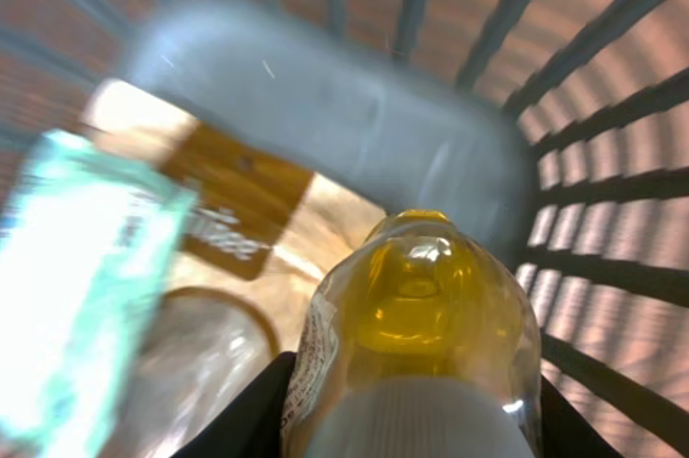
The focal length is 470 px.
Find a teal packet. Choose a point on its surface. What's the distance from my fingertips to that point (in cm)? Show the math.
Where the fingertips would meet: at (399, 380), depth ≈ 9.5 cm
Teal packet: at (60, 301), depth ≈ 19.5 cm
Forward = object depth - fingertip depth = 19.5 - 9.5 = 10.0 cm
Right of the fingertips ≈ -14.5 cm
Down from the fingertips ≈ 0.3 cm
Straight-line distance = √(forward² + right² + down²) = √(10.0² + (-14.5)² + 0.3²) = 17.6 cm
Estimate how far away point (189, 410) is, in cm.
21.4
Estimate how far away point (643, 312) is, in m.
0.147
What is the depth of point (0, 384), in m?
0.195
